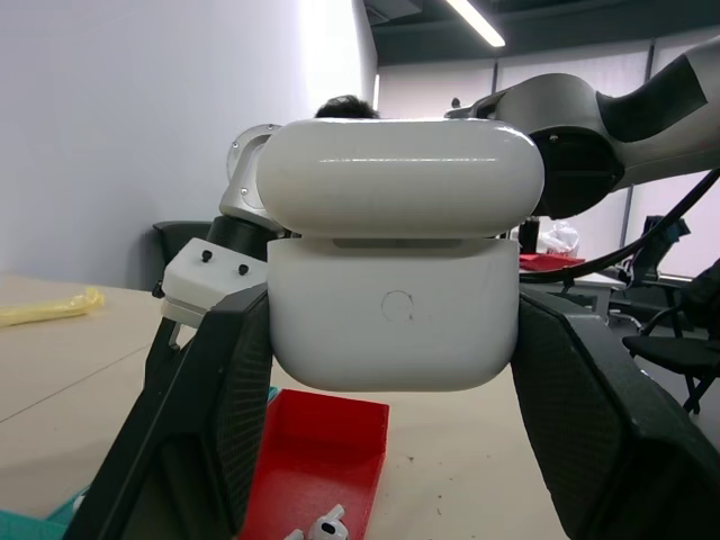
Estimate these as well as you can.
the point at (366,489) distance from the white case near (394,264) (millimeters) ... 210
Distance (the point at (338,348), the point at (290,468)) (millimeters) ... 211
the white case near (394,264) camera depth (millimeters) ... 86
the point at (600,176) distance from lens (millimeters) ... 272
closest to lens, the point at (338,348) or the point at (366,489) ... point at (338,348)
the point at (60,381) z distance from camera (millimeters) ... 366
the point at (350,480) range from camera (millimeters) ... 259
